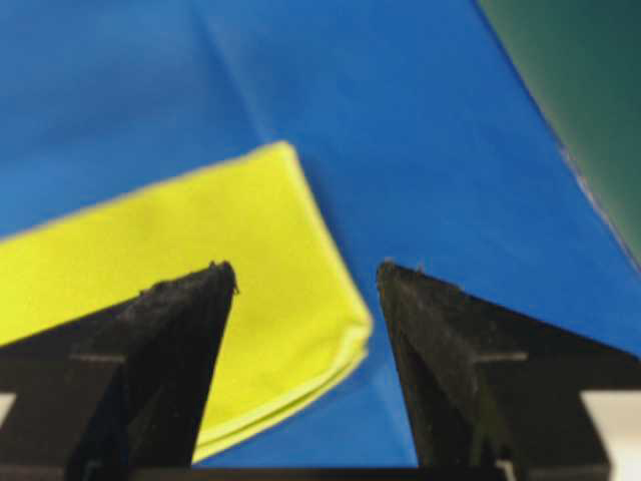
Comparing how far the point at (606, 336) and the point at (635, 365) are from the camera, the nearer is the point at (635, 365).
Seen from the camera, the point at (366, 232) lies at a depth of 37.2cm.
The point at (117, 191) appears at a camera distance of 36.7cm.
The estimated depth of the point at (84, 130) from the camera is 38.0cm.
